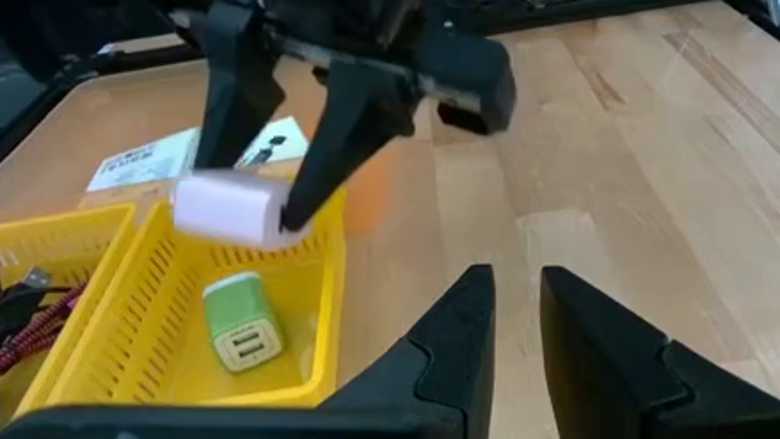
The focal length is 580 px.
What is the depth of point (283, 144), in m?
0.44
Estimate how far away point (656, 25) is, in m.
0.57
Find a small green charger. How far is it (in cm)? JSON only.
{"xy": [247, 338], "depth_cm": 28.2}
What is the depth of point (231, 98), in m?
0.25
